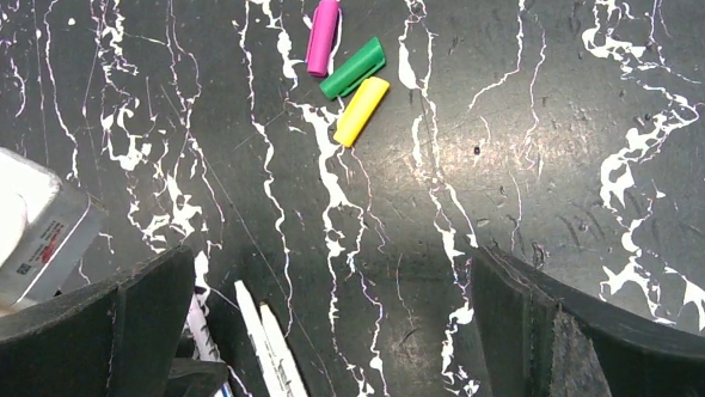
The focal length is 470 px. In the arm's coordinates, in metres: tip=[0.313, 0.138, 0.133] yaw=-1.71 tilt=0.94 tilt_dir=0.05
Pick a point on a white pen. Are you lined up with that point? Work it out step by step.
White pen: pixel (282, 355)
Spot straight below the gripper: (390, 239)
Offset right in the image ≈ -0.062 m
Offset up in the image ≈ -0.067 m
Image right, in the arm's axes = (cos(yaw), sin(yaw)) = (cos(-1.71), sin(-1.71)) = (-0.139, -0.990)
Image up, in the arm's axes = (-sin(yaw), cos(yaw)) = (0.990, -0.139)
Move = offset right × image right + offset up × image up = -0.062 × (-0.139, -0.990) + (-0.067) × (0.990, -0.139) = (-0.058, 0.071) m
Goal = tip + move = (0.313, 0.138) + (-0.058, 0.071) = (0.255, 0.209) m
Length of the move = √((-0.058)² + 0.071²) = 0.092 m
Lined up (within 0.02 m)? 0.092 ≥ 0.02, so no
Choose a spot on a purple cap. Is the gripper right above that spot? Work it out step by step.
Purple cap: pixel (325, 14)
Spot straight below the gripper: (390, 239)
Offset right in the image ≈ -0.035 m
Offset up in the image ≈ 0.125 m
Image right, in the arm's axes = (cos(yaw), sin(yaw)) = (cos(-1.71), sin(-1.71)) = (-0.139, -0.990)
Image up, in the arm's axes = (-sin(yaw), cos(yaw)) = (0.990, -0.139)
Move = offset right × image right + offset up × image up = -0.035 × (-0.139, -0.990) + 0.125 × (0.990, -0.139) = (0.129, 0.017) m
Goal = tip + move = (0.313, 0.138) + (0.129, 0.017) = (0.442, 0.155) m
Length of the move = √(0.129² + 0.017²) = 0.130 m
Lined up (within 0.02 m)? 0.130 ≥ 0.02, so no
